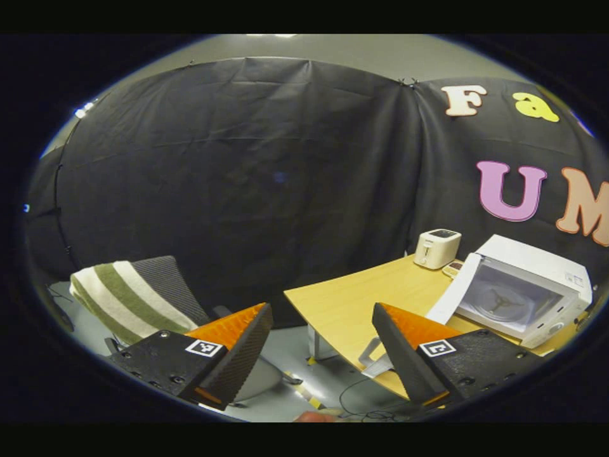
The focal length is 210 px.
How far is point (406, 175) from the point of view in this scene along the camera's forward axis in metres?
0.823

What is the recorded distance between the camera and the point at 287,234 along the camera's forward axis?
0.768 metres

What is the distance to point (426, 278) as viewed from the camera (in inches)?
23.22

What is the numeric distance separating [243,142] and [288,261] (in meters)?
0.537

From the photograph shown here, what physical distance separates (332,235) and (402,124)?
699 mm

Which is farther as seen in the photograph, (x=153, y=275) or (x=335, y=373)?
(x=335, y=373)

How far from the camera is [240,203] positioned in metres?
0.683

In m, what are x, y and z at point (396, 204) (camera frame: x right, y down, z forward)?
(0.417, -0.129, 0.854)

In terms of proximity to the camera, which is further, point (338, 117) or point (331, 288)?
point (338, 117)

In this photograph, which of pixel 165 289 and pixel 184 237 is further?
pixel 184 237

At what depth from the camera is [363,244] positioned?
88.6 centimetres

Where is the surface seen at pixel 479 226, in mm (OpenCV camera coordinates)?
(715, -14, 602)

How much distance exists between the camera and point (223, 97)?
1.774 ft

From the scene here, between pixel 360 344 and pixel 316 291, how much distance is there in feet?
0.780

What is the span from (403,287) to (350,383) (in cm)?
61.2

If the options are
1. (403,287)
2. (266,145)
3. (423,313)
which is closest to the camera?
(423,313)

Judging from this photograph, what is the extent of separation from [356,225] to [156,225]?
80.6 centimetres

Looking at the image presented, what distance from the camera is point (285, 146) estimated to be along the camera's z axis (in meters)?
0.669

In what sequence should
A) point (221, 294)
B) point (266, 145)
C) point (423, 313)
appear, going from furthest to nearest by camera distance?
point (221, 294), point (266, 145), point (423, 313)

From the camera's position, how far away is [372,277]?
62.8 centimetres

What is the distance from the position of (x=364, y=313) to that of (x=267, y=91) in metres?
0.881

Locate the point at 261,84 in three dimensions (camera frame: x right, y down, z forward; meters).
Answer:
(-0.179, -0.610, 0.562)

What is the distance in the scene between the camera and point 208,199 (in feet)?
2.121
